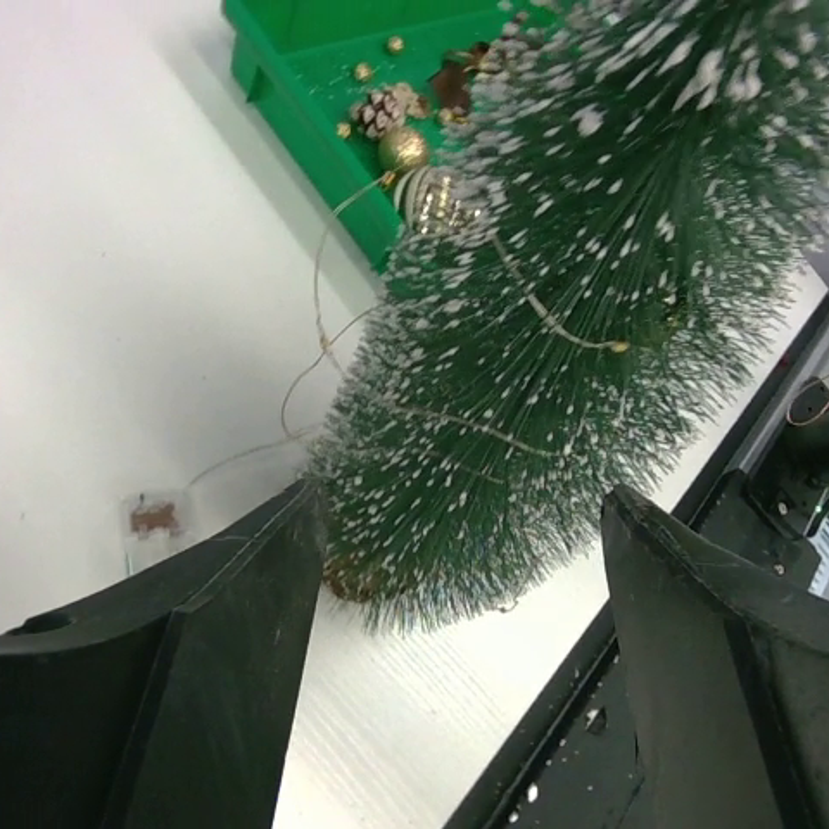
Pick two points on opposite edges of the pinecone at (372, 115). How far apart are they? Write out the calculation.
True size ≈ 3.9 cm
Edges: (354, 126), (399, 100)
Size in the image = √((399 - 354)² + (126 - 100)²) = 52 px
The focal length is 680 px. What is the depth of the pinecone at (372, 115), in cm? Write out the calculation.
Distance = focal length · true size / size in the image = 680 · 3.9 / 52 = 51.0 cm
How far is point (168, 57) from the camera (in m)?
0.463
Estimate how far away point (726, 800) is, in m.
0.079
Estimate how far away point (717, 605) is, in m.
0.082
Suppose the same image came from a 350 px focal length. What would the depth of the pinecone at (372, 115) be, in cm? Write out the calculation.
Distance = focal length · true size / size in the image = 350 · 3.9 / 52 = 26.2 cm
